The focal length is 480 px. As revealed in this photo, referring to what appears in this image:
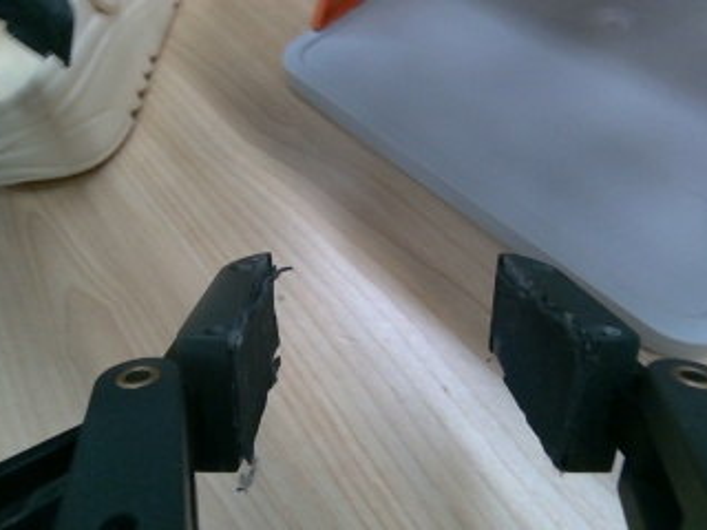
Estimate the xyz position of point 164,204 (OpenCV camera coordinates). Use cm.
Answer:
(-9.1, -2.9, 23.1)

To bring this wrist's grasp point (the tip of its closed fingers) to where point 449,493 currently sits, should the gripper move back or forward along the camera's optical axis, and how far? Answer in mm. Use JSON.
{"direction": "forward", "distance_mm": 40}

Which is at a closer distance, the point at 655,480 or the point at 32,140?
the point at 655,480

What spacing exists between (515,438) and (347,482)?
0.187ft

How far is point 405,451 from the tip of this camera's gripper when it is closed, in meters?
0.074

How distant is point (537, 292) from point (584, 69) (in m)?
0.187

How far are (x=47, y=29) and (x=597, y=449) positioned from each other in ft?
0.633

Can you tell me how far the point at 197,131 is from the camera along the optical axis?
254 mm

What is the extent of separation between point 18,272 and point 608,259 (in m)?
0.254

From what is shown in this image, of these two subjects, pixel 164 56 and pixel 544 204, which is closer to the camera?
pixel 544 204

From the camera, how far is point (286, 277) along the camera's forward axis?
20.1 centimetres

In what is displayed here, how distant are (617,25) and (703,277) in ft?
0.467

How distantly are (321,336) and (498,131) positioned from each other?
11.9 centimetres

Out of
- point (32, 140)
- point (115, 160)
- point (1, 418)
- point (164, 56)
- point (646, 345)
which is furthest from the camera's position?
point (164, 56)

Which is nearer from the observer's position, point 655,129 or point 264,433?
point 264,433

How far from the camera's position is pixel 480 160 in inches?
8.14

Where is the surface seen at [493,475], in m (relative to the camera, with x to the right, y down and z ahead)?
(0.045, 0.067, 0.153)

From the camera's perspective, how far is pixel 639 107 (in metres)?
0.209

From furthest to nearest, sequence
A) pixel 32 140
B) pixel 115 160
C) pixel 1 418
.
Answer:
pixel 115 160
pixel 32 140
pixel 1 418

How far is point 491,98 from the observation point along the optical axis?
0.225 m

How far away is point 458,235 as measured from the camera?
7.87 inches

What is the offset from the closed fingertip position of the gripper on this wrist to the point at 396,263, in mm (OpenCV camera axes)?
(11, -7, 84)

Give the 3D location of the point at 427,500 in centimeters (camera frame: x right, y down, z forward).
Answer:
(2.3, 7.5, 15.2)

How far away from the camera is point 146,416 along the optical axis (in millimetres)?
60

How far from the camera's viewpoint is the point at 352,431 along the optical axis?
166 millimetres

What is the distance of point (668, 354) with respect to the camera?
0.533 feet

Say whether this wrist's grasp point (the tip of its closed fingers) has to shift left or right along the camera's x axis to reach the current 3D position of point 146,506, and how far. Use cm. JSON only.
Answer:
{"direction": "left", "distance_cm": 2.8}
